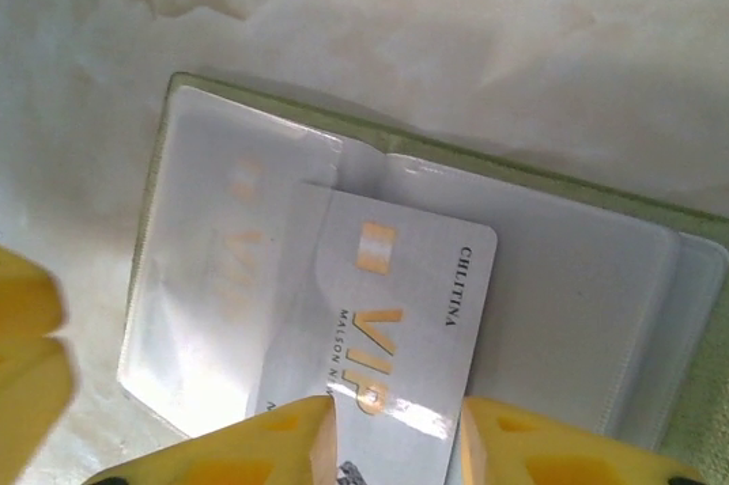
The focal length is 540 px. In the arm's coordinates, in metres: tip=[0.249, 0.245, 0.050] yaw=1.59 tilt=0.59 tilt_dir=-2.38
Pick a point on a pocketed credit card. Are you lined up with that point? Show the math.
Pocketed credit card: pixel (382, 310)
Spot straight below the gripper: (453, 375)
Gap right in the image ≈ -0.018 m
Gap up in the image ≈ 0.013 m
Image right, in the arm's axes = (cos(yaw), sin(yaw)) = (cos(1.59), sin(1.59)) = (-0.019, 1.000)
Image up, in the arm's axes = (-sin(yaw), cos(yaw)) = (-1.000, -0.019)
Move = gap right * image right + gap up * image up = -0.018 * (-0.019, 1.000) + 0.013 * (-1.000, -0.019) = (-0.013, -0.018) m
Goal = tip + move = (0.249, 0.245) + (-0.013, -0.018) = (0.236, 0.227) m
Distance to move = sqrt((-0.013)^2 + (-0.018)^2) = 0.022 m
Lined up (within 0.02 m)? 0.022 >= 0.02, so no
